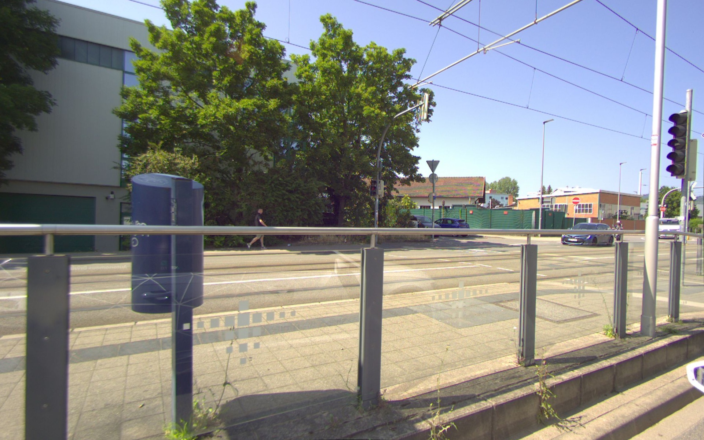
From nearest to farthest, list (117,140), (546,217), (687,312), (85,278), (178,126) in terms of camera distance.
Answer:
(687,312) < (85,278) < (178,126) < (117,140) < (546,217)

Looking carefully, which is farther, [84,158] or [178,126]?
[84,158]

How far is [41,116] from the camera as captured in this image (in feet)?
55.8

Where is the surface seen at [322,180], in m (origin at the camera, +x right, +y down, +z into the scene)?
(-1.70, -2.15, 19.06)

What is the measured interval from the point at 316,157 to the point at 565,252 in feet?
36.2

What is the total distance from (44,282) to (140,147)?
10.5 m

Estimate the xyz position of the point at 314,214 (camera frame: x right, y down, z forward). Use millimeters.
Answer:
(-1947, -382, 17691)

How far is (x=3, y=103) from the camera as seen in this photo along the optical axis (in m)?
13.0

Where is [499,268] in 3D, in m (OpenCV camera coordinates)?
(3.71, 1.14, 9.24)

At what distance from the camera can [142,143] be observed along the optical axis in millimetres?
15444

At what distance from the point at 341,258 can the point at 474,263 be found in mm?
3704

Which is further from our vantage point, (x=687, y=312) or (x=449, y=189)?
(x=449, y=189)

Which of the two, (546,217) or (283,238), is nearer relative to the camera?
(283,238)

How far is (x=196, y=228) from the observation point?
1613 millimetres

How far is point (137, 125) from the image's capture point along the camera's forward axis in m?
15.3

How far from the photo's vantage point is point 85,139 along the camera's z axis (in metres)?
17.8

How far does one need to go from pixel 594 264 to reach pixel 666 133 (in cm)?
384

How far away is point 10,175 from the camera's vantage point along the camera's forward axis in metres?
16.6

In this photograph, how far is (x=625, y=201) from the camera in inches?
2182

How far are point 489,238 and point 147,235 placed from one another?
80.6 feet

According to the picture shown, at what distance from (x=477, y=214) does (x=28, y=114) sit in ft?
96.7

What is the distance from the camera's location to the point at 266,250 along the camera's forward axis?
13890mm

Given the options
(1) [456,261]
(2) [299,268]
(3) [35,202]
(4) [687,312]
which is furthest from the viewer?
(3) [35,202]
